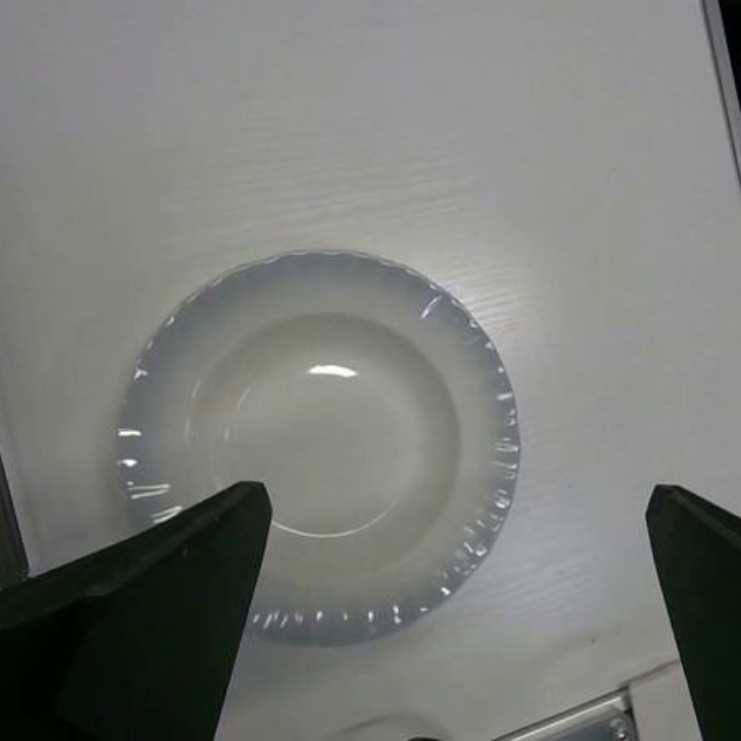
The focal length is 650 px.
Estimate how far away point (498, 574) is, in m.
0.36
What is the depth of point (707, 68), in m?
0.39
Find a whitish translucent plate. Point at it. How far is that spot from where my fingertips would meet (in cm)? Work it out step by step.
Where the fingertips would meet: pixel (451, 499), depth ≈ 14.9 cm
Whitish translucent plate: pixel (325, 376), depth ≈ 32.9 cm
Ahead = object depth - fingertip depth = 32.9 - 14.9 = 18.0 cm
Right of the fingertips ≈ -6.7 cm
Down from the fingertips ≈ -3.6 cm
Total distance = √(ahead² + right² + down²) = √(18.0² + (-6.7)² + (-3.6)²) = 19.5 cm
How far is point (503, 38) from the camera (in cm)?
35.6
